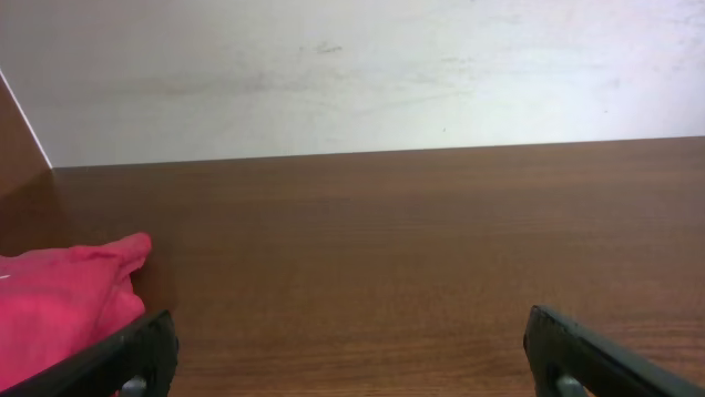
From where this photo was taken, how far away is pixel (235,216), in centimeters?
46.9

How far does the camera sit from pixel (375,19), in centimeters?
52.8

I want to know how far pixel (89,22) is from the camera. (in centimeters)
53.5

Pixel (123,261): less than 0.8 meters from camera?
Yep

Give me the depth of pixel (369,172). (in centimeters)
55.7

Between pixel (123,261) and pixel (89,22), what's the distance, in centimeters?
41.1

